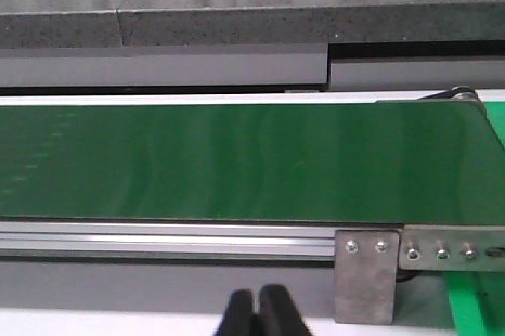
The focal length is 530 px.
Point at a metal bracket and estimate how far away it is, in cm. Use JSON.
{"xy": [364, 253], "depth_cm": 28.6}
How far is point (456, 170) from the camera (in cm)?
32.0
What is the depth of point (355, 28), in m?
0.55
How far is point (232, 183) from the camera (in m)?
0.32
